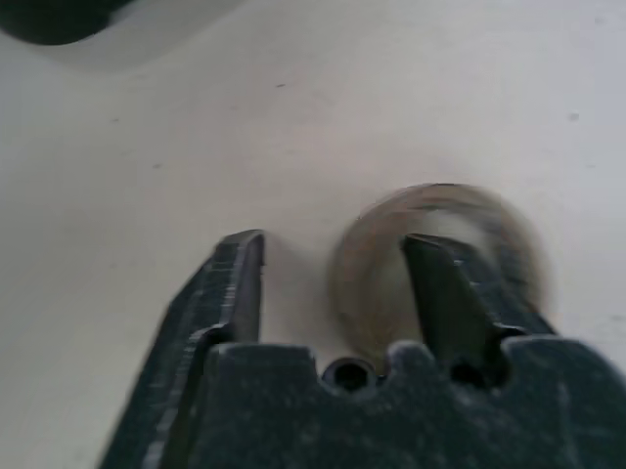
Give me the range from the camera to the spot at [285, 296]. 10.6 centimetres
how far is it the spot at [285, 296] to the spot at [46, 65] 10.3 centimetres
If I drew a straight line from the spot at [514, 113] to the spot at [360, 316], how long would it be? 7.5 centimetres
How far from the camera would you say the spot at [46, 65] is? 12.0 centimetres
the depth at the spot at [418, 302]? 10.0 centimetres
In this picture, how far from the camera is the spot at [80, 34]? 11.8 centimetres
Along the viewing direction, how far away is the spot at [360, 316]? 10.9 centimetres
